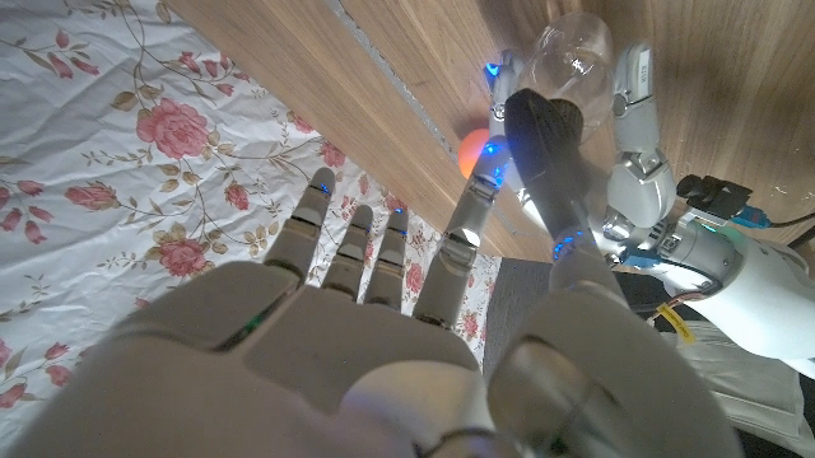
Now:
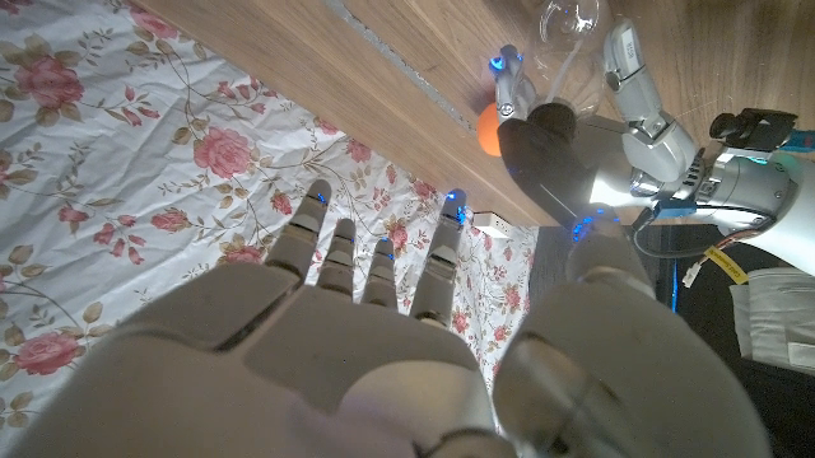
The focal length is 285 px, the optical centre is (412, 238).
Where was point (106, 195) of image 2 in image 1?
[6, 152]
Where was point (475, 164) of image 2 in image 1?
[450, 188]
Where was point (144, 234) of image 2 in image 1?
[52, 208]
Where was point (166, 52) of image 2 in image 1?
[119, 4]
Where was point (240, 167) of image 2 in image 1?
[193, 149]
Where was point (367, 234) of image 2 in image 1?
[330, 243]
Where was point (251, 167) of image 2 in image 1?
[207, 151]
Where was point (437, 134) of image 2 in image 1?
[416, 151]
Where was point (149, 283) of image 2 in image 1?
[48, 268]
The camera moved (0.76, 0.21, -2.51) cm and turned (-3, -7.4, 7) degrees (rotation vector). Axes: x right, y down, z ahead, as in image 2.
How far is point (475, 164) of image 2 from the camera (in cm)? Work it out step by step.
Same point in image 1: (450, 188)
Lens distortion: small
With the camera's turn undone = (450, 188) rotated by (3, 7.4, -7) degrees = (481, 164)
Parallax in x = 481 - 475 = 6 px, too small to triangulate
Depth ≈ 63.7 cm
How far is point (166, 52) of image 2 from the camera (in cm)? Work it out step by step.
Same point in image 1: (119, 4)
Lens distortion: small, but non-square pixels can throw off triangulation
Depth ≈ 43.5 cm
